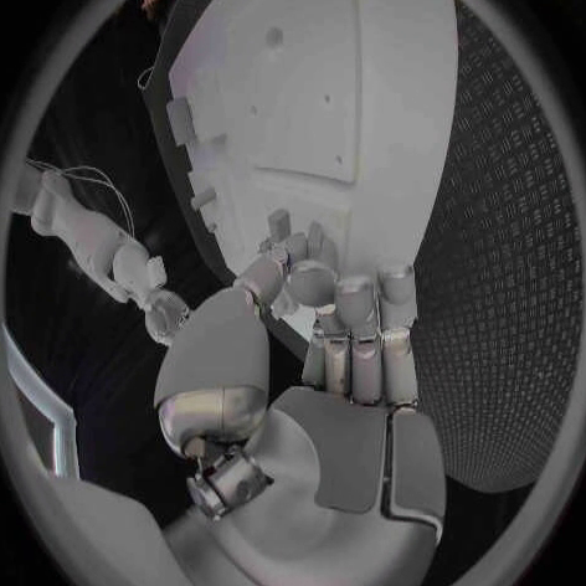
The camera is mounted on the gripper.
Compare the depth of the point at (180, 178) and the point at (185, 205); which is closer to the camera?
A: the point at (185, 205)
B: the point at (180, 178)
B
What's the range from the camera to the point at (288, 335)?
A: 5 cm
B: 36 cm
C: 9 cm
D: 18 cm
B
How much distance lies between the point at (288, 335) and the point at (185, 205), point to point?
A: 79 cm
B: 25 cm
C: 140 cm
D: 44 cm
D
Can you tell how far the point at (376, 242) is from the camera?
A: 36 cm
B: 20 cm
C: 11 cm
C
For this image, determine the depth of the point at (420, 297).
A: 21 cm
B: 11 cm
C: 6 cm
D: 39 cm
B
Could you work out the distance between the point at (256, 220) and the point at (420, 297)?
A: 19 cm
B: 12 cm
A
